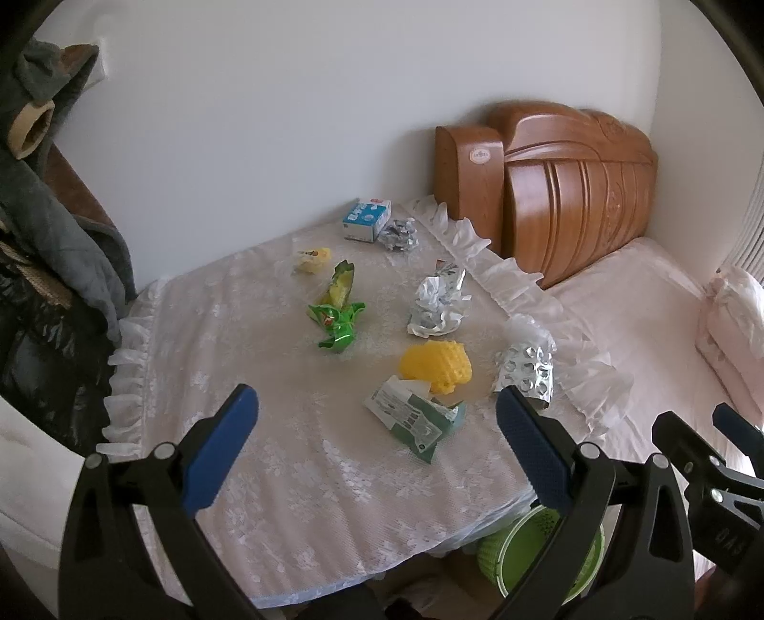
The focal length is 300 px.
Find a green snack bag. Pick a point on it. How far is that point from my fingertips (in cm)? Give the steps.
Where the fingertips would meet: at (376, 388), depth ~ 13.1 cm
Green snack bag: at (338, 321), depth ~ 34.6 cm
Forward = object depth - fingertip depth = 34.6 - 13.1 = 21.5 cm
Right of the fingertips ~ -4.5 cm
Down from the fingertips ~ -2.3 cm
Straight-line distance = sqrt(forward**2 + right**2 + down**2) = sqrt(21.5**2 + (-4.5)**2 + (-2.3)**2) = 22.1 cm
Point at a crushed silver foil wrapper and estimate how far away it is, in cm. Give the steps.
Location: (439, 311)
Opposite edges: (416, 294), (467, 308)
Apparent size = sqrt((467 - 416)**2 + (308 - 294)**2) = 53 px
Real size ~ 7.1 cm
Depth = focal length * real size / apparent size = 300 * 7.1 / 53 = 40.2 cm
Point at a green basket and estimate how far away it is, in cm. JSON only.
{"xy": [500, 550], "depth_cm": 39.0}
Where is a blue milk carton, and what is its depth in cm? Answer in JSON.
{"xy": [362, 224], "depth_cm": 52.0}
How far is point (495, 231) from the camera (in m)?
0.633
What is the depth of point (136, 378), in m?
0.351
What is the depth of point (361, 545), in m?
0.220
